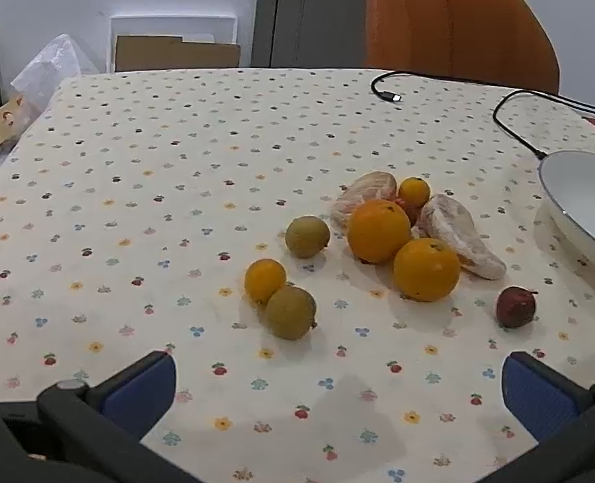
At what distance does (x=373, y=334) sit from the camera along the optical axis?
0.27 metres

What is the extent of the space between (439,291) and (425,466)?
10.9 centimetres

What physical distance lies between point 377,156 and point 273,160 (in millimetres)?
95

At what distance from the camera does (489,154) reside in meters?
0.46

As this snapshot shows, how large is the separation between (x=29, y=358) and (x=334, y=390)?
0.16 m

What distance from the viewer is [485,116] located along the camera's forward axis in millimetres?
550

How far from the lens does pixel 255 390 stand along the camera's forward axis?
23.0 centimetres

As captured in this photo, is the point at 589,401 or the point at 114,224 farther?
the point at 114,224

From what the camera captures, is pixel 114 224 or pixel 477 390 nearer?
pixel 477 390

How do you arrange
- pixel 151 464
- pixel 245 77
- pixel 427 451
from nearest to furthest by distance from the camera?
pixel 151 464 → pixel 427 451 → pixel 245 77

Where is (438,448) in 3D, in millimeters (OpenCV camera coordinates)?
(64, 96, 209)

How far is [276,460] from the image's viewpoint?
20.0cm

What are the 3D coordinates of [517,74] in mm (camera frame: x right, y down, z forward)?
(408, -316, 832)

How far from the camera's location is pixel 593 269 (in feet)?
1.08

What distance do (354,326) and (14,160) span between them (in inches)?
12.36

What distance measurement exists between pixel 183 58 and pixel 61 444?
1.73m

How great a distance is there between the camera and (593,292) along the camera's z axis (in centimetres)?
30.7

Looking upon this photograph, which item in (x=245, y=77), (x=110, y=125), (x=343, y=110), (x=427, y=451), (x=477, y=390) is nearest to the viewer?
(x=427, y=451)

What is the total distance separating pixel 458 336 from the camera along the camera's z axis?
268 millimetres

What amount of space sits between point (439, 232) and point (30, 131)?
0.37 meters

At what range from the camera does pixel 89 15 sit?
60.10 inches

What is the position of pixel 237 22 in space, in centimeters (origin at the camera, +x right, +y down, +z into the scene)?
(-22.4, -77.0, 162.6)

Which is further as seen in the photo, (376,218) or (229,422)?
(376,218)
